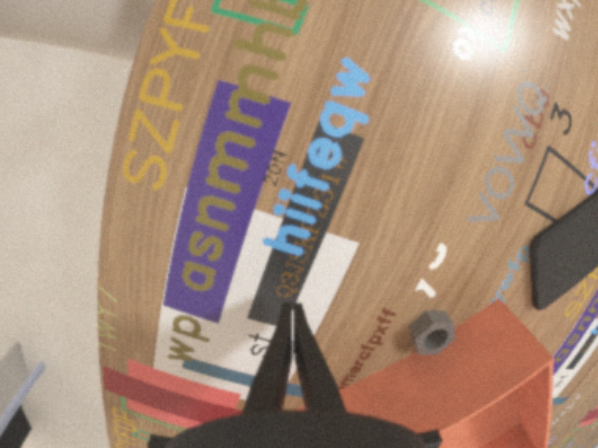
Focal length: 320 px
(1) How far ahead of your fingertips is the nut, counting only the way the gripper faces in cm? Answer in a sentence.
Solution: The forward distance from the fingertips along the gripper's pointing direction to the nut is 1.6 cm.
(2) Operator here: in the gripper camera, should I jog up or down to aim at the nut? Answer in a sentence.
Solution: In my own camera frame, to point at the nut I have to go down.
(3) Compute the displacement from the fingertips to the phone in the end-effector frame. In cm, please. Answer in a sentence.
Solution: My fingers reach the phone once I move 20.7 cm to the right, 3.3 cm up and 1.6 cm forward.
(4) How does the arm need to move the fingertips, in the gripper frame, to reach the bin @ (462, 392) in cm? Answer in a sentence.
Solution: Along the gripper's own axes, the bin is offset from the fingertips by 9.6 cm to the right, 4.2 cm down and 2.5 cm back.
